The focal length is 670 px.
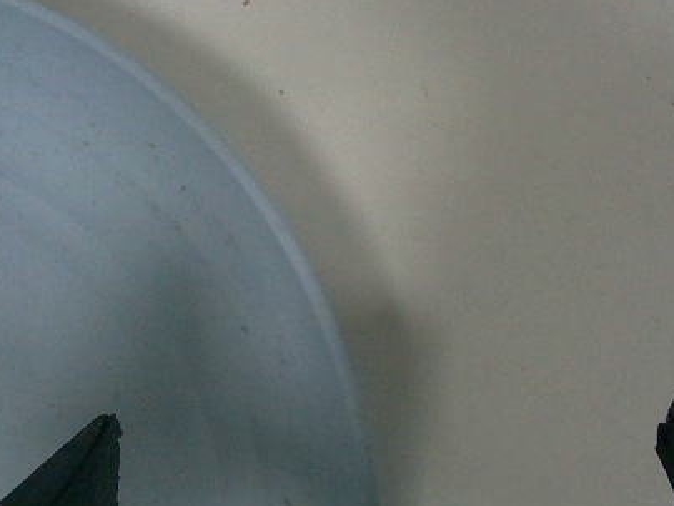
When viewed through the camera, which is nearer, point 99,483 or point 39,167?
point 99,483

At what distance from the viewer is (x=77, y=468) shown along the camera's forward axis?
0.083 metres

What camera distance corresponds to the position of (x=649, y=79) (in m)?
0.157

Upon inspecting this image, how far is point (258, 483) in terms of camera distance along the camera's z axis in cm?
12.5

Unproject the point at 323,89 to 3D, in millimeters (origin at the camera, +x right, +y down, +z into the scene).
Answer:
(-3, -37, 152)

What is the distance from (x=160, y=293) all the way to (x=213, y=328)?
0.014 meters

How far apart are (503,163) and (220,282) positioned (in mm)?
69

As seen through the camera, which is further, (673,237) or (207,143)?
(673,237)

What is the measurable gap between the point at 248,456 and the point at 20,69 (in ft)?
0.292

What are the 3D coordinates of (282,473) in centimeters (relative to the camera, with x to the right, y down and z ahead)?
(-1.0, 4.1, 12.2)

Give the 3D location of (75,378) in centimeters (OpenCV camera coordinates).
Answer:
(-5.3, 2.6, 13.2)

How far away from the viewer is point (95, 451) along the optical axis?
87mm

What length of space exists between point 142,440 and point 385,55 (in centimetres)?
10.0

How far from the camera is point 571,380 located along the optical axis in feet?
0.467

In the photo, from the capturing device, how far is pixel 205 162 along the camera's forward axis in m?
0.121

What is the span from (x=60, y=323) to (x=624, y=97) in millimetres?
135

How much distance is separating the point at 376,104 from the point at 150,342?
0.073 m

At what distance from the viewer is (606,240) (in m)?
0.149

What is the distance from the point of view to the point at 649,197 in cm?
15.1

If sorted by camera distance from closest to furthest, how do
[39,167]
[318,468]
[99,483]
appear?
1. [99,483]
2. [318,468]
3. [39,167]

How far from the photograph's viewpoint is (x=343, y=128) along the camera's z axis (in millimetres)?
151

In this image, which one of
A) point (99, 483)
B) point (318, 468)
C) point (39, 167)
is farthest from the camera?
point (39, 167)

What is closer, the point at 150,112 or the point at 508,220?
the point at 150,112
